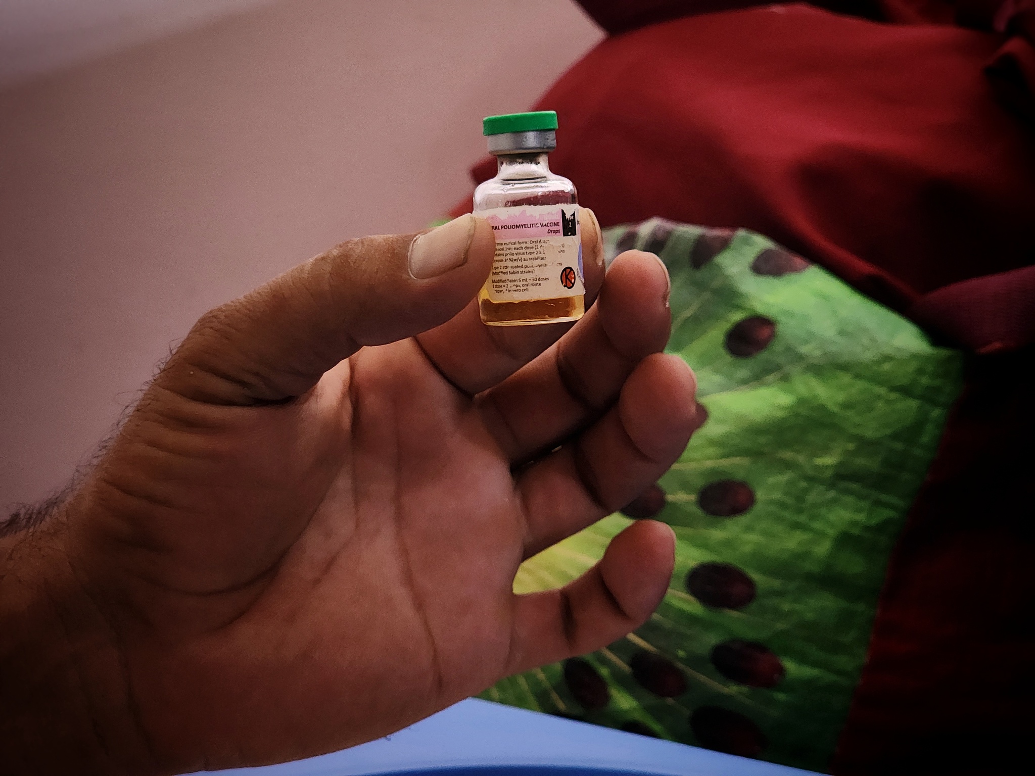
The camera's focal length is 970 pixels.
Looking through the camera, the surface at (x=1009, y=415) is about 22.5 centimetres away.
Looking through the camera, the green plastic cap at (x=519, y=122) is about 19.1 centimetres away.
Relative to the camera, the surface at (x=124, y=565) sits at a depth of 19.2 centimetres.
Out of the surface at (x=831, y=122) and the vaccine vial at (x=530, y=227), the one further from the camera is the surface at (x=831, y=122).
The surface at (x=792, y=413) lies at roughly 23.2 centimetres from the camera.
